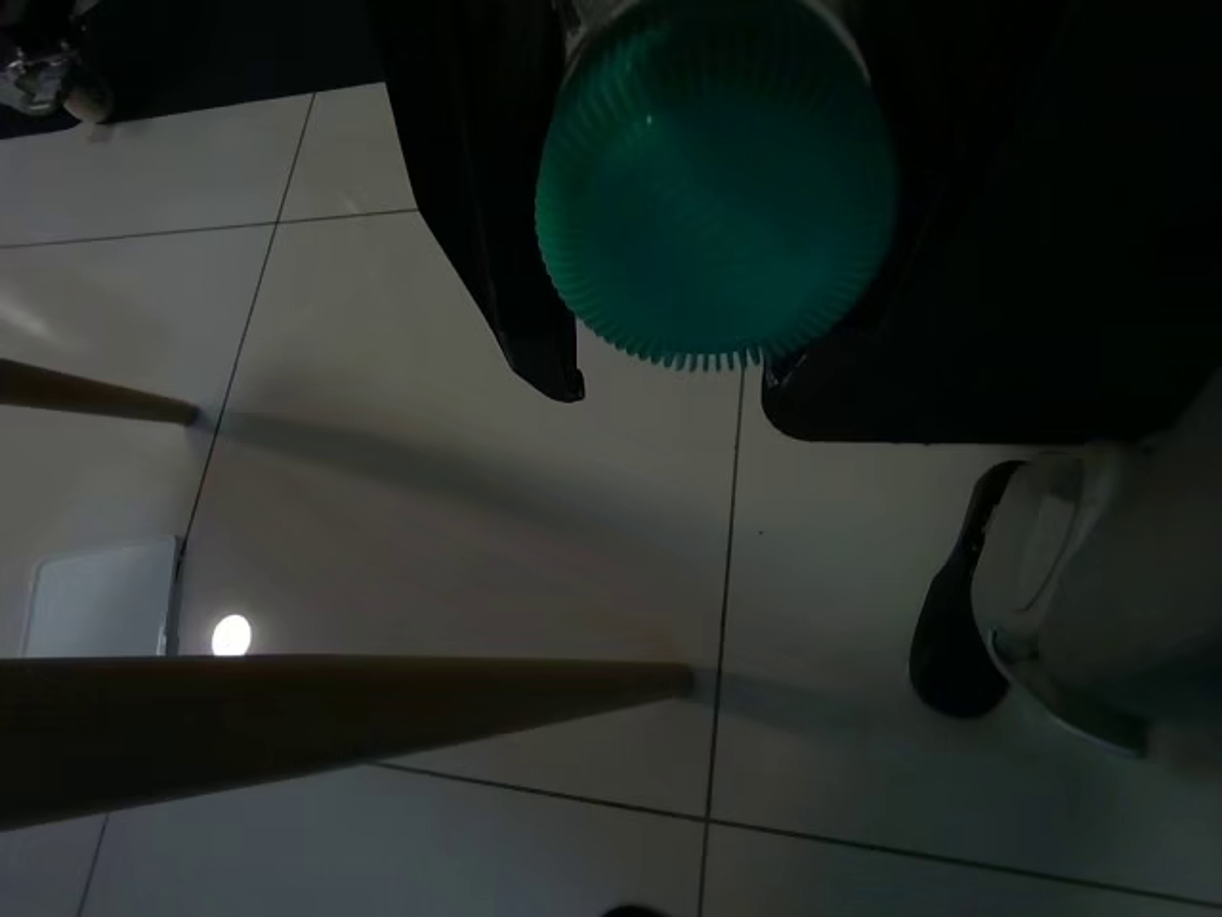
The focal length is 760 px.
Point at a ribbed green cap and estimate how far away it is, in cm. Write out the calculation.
Position in the image: (716, 172)
Edges: (537, 185), (896, 185)
Span in pixels = 896 − 537 = 359 px
True span ≈ 3.3 cm
Depth = focal length × true span / span in pixels = 760 × 3.3 / 359 = 7.0 cm
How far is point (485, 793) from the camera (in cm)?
63.6
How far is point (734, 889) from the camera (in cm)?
56.1
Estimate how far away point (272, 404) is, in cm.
85.8
